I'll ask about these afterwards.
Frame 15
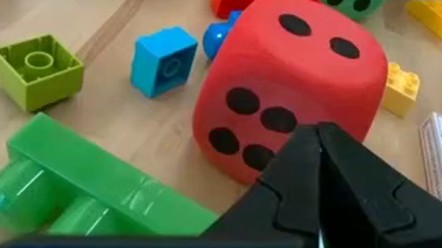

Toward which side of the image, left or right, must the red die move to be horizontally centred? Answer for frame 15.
left
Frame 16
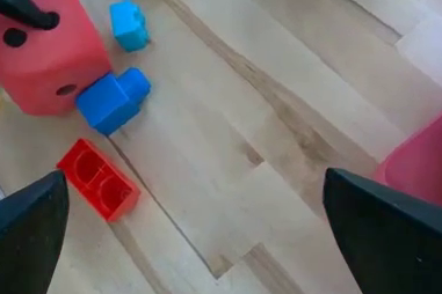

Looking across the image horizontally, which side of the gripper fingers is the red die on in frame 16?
left
